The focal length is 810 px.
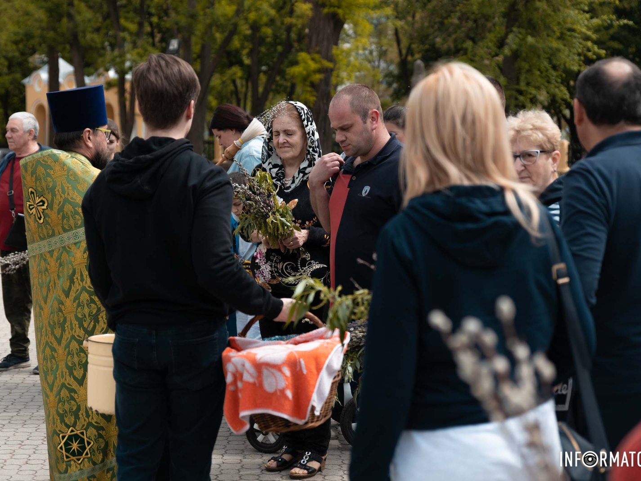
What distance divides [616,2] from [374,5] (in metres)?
10.7

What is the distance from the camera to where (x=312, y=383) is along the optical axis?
10.5 ft

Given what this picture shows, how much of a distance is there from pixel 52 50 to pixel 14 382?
22.9 meters

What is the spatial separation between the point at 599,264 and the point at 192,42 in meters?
21.7

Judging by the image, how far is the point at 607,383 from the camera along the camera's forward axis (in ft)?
8.77

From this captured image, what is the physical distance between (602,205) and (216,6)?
2077cm

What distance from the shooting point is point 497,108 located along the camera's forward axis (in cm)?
213

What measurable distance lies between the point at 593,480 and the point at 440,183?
95 centimetres

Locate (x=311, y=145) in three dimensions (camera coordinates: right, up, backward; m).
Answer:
(-0.06, 0.62, -5.28)

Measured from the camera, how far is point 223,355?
127 inches

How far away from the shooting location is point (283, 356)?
320 cm

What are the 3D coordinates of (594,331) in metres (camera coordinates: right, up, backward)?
(0.82, -0.27, -2.43)

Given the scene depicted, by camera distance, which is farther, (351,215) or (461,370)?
(351,215)

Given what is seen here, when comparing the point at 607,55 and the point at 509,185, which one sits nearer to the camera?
the point at 509,185

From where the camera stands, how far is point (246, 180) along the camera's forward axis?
502cm

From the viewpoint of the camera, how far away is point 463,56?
27976 millimetres

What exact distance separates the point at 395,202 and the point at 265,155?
5.03 ft

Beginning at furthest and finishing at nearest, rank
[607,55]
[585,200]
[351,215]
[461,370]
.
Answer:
[607,55] > [351,215] > [585,200] > [461,370]

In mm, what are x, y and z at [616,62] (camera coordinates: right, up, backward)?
(1007, 605, -2778)

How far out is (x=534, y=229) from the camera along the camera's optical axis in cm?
208

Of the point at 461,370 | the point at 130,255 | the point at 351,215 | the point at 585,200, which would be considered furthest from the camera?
the point at 351,215

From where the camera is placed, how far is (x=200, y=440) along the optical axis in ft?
10.6

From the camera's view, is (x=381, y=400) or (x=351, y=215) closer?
(x=381, y=400)
